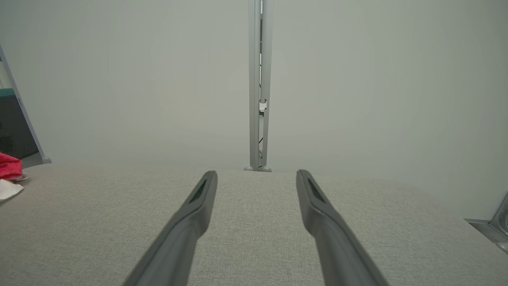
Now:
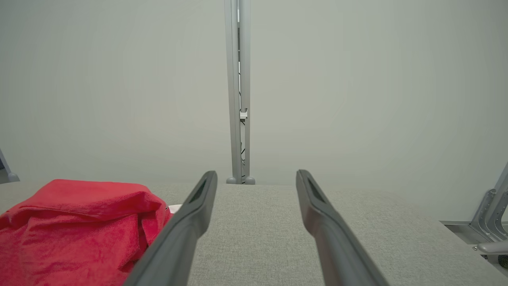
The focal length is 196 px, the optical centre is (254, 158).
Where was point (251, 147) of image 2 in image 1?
[269, 137]
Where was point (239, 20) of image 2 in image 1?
[262, 12]
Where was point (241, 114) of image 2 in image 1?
[260, 106]
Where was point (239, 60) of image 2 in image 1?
[260, 52]
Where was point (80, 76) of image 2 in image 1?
[110, 67]
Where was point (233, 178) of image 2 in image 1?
[250, 168]
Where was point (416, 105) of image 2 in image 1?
[439, 98]
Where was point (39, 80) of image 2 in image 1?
[72, 71]
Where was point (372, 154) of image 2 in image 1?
[390, 148]
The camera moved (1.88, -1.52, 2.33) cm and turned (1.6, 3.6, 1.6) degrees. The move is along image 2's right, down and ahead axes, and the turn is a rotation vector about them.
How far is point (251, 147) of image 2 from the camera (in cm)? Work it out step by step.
Match in image 1: (269, 137)
Lens distortion: small
Without the rotation = (269, 137) rotated by (-1.6, -3.6, -1.6) degrees = (256, 142)
Disparity in x = 256 − 251 = 5 px, too small to triangulate
Depth by eye ≈ 71.9 cm
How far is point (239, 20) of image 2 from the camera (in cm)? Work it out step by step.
Match in image 1: (262, 12)
Lens distortion: small
Without the rotation = (262, 12) rotated by (-1.6, -3.6, -1.6) degrees = (246, 20)
Disparity in x = 246 − 239 = 7 px, too small to triangulate
Depth by eye ≈ 57.5 cm
